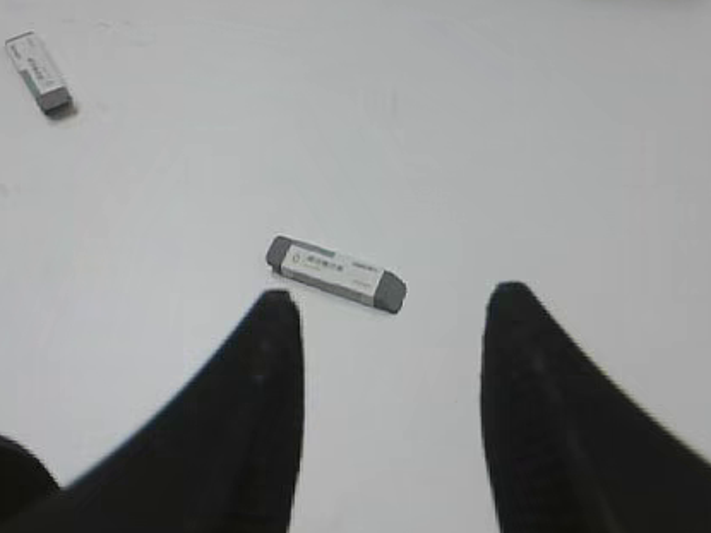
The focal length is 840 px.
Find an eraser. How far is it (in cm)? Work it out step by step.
Pixel: (331, 271)
Edge pixels: (270, 251), (405, 296)
Span in the image = sqrt((405 - 270)**2 + (296 - 251)**2) = 142 px
True span ~ 6.2 cm
Distance = focal length * true span / span in the image = 840 * 6.2 / 142 = 36.7 cm
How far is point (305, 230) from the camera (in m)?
0.384
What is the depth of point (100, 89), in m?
0.426
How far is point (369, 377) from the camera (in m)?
0.344
